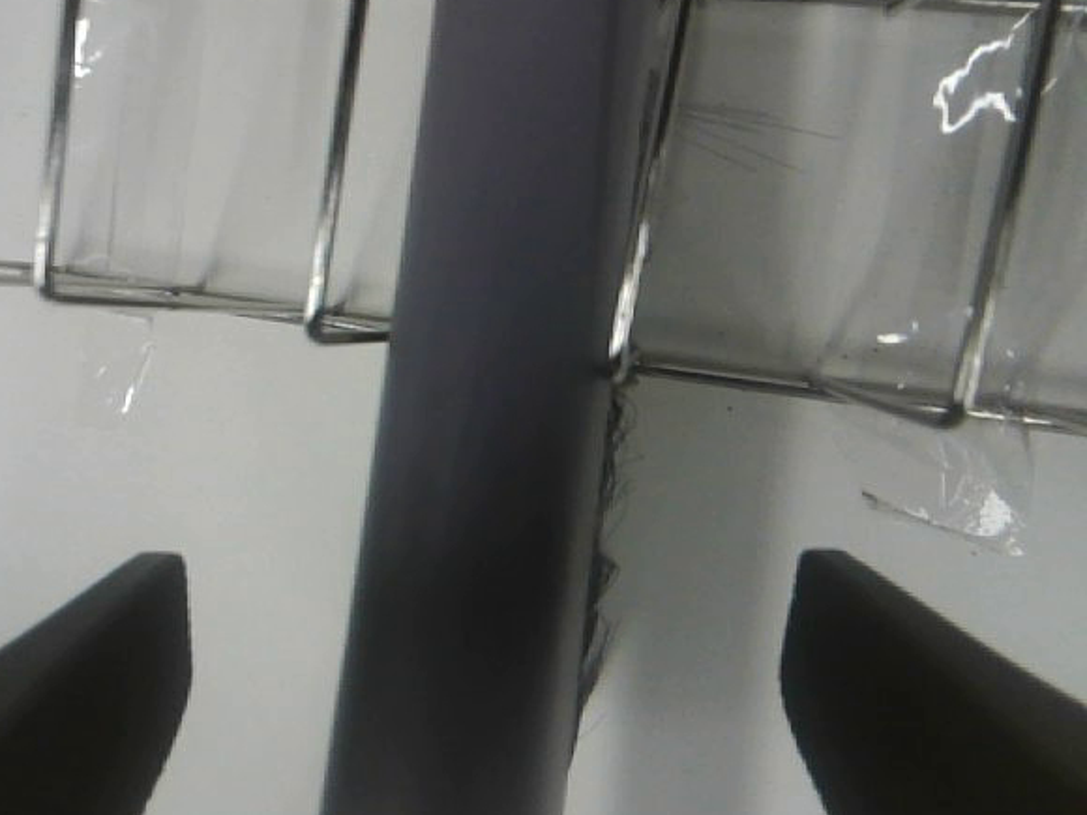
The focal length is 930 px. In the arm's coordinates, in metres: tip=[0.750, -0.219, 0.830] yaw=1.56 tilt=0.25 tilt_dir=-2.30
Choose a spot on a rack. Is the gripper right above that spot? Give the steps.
Rack: pixel (939, 407)
Where the gripper would land: (556, 429)
Offset right in the image ~ 0.079 m
Offset up in the image ~ 0.011 m
Image right, in the arm's axes = (cos(yaw), sin(yaw)) = (cos(1.56), sin(1.56)) = (0.011, 1.000)
Image up, in the arm's axes = (-sin(yaw), cos(yaw)) = (-1.000, 0.011)
Move = offset right * image right + offset up * image up = 0.079 * (0.011, 1.000) + 0.011 * (-1.000, 0.011) = (-0.010, 0.079) m
Goal = tip + move = (0.750, -0.219) + (-0.010, 0.079) = (0.740, -0.140) m
Length of the move = sqrt((-0.010)**2 + 0.079**2) = 0.080 m
Lined up (within 0.02 m)? 0.080 >= 0.02, so no
